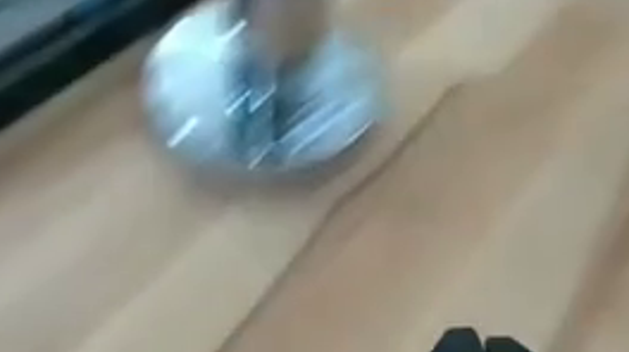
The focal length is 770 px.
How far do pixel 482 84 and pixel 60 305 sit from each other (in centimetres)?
21.0

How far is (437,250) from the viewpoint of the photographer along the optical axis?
0.992 feet

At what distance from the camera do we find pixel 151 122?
34.1 cm

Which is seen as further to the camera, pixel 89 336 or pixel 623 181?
pixel 623 181

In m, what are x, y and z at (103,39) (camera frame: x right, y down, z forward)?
(-0.090, -0.059, 0.359)

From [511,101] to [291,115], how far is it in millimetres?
110

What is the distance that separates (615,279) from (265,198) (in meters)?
0.14

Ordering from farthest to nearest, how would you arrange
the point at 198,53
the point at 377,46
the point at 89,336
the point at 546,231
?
1. the point at 377,46
2. the point at 198,53
3. the point at 546,231
4. the point at 89,336

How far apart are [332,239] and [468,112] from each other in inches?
3.84

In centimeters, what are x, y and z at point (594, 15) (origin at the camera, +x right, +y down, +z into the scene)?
(15.2, -8.7, 40.7)

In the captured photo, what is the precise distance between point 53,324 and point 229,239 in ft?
0.23

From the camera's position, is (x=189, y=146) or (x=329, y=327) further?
(x=189, y=146)

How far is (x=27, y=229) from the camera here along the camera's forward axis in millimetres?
303

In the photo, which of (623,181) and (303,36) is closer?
(303,36)

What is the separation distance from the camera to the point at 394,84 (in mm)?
365

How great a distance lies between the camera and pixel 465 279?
0.29m

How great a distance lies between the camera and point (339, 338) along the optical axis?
0.904 feet

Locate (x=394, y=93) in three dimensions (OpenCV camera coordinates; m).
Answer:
(0.038, -0.038, 0.361)

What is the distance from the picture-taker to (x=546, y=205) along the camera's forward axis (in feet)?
1.05

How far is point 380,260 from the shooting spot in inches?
11.77

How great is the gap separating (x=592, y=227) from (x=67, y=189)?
0.696 ft

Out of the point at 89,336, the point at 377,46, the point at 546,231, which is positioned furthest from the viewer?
the point at 377,46

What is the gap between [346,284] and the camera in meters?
0.29
